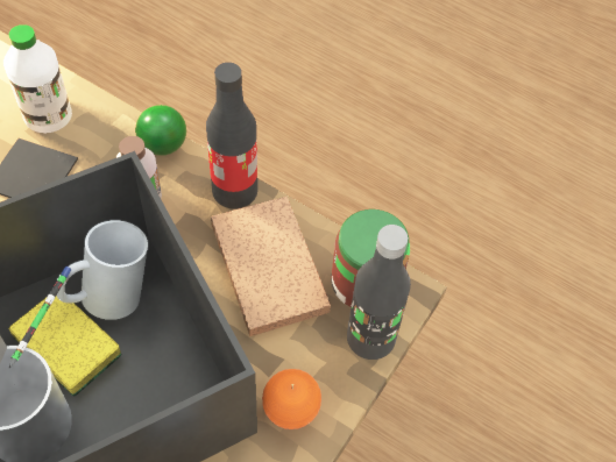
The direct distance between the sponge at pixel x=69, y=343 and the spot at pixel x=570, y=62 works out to 1631 mm.
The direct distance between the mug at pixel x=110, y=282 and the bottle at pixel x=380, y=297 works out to 305 mm.
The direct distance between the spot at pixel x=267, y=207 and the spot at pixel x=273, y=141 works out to 946 mm.
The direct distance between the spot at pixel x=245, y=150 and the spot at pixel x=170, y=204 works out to 156 mm.
